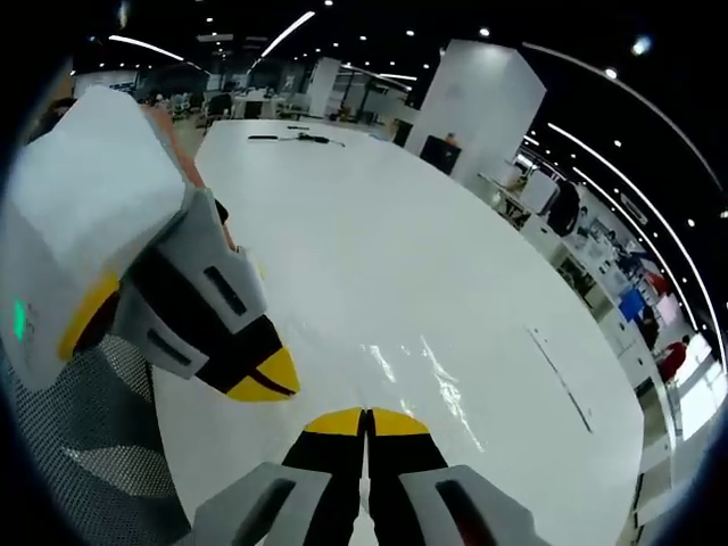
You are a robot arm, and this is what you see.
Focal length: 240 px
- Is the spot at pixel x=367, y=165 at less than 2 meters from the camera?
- yes
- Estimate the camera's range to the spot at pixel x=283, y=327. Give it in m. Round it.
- Estimated at 0.25 meters.
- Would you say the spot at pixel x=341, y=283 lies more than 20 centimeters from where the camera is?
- yes
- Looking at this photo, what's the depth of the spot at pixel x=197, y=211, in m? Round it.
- About 0.07 meters from the camera.
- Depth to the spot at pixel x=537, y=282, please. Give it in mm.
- Looks like 594 millimeters.
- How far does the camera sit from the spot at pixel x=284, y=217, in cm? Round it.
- 40 centimeters from the camera.
